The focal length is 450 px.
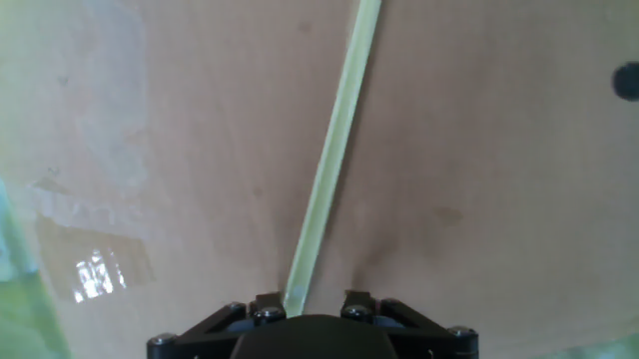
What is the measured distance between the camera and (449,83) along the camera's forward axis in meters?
0.242

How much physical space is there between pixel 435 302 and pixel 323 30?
168 millimetres

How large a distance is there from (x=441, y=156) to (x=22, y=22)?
9.15 inches

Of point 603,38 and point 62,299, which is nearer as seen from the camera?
point 603,38

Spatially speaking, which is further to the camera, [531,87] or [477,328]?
[477,328]

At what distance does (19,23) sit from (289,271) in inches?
7.67

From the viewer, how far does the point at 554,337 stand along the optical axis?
10.76 inches

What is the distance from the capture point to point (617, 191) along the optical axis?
0.836ft

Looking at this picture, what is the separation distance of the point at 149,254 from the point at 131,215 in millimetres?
25

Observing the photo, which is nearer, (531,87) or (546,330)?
(531,87)

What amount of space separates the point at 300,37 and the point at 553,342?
0.766 ft

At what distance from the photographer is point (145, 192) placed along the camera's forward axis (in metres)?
0.252

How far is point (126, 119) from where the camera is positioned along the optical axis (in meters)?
0.244

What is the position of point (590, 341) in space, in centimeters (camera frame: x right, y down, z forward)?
(16.3, 10.1, 27.5)

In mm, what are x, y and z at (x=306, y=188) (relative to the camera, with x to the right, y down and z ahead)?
(-9, 8, 252)

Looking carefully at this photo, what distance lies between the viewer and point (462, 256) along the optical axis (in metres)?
0.262

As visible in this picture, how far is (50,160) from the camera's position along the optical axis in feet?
0.814

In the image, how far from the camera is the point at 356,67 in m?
0.240

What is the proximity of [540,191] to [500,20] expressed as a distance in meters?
0.097

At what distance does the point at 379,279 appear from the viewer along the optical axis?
264 mm

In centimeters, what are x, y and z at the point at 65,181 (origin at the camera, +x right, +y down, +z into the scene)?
(-14.2, 0.4, 25.0)
